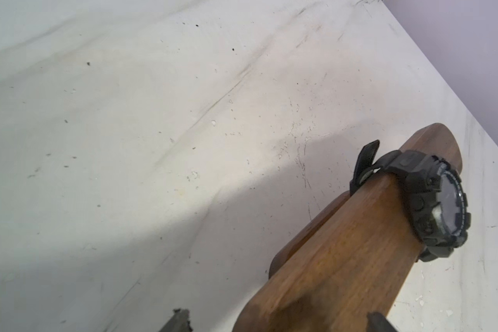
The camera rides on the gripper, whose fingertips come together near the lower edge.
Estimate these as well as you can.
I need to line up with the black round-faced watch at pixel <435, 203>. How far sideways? 8.8 centimetres to the right.
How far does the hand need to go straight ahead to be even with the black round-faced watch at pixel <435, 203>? 6.5 centimetres ahead.
